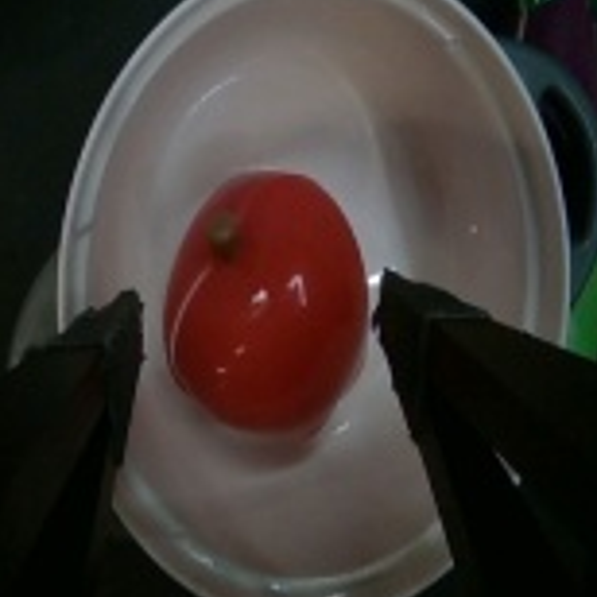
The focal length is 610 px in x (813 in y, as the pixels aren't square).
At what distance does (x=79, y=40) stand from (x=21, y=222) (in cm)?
4.3

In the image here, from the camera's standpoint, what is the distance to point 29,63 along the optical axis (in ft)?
0.542

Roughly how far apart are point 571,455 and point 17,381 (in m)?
0.082

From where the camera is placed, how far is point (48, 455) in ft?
0.277

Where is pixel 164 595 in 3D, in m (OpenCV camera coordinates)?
(-0.041, 0.068, 0.187)

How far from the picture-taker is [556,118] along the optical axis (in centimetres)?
17.3

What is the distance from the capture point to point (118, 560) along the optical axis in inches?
7.21

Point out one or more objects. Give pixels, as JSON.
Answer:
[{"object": "white bowl", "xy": [315, 525]}, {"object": "apple", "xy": [261, 300]}]

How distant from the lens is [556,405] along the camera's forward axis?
0.299ft

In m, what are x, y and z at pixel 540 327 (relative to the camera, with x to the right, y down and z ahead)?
(0.061, 0.005, 0.161)

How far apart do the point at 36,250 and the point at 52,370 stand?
0.080 metres

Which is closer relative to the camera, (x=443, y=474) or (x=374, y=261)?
(x=443, y=474)

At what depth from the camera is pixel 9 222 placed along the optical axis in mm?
169

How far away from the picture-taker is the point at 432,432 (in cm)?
12.7

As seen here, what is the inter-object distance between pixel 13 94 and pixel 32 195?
23mm

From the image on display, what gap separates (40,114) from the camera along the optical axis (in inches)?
6.59
